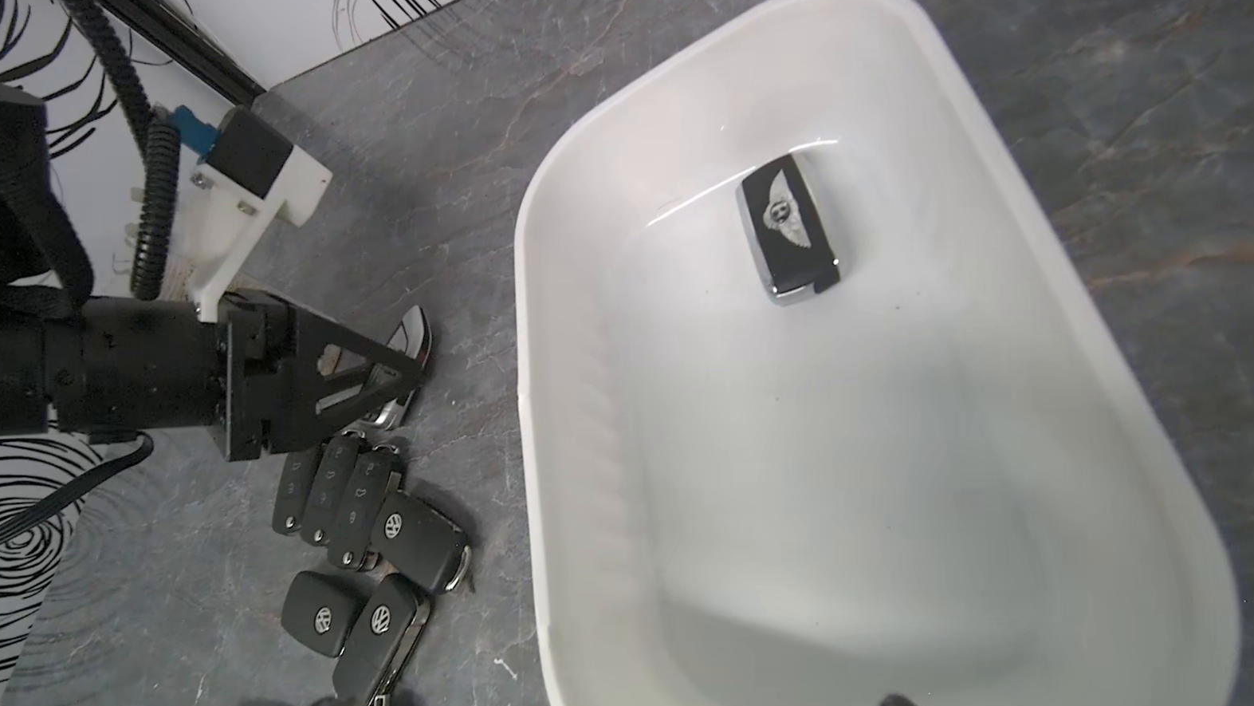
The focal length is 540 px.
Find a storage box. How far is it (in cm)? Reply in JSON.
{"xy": [591, 466], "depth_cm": 22.4}
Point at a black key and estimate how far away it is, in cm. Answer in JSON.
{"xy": [791, 238], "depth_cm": 21.8}
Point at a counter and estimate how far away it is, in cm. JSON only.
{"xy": [1230, 175], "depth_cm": 17.2}
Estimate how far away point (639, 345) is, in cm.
25.9
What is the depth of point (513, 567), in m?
0.263
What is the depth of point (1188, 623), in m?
0.106
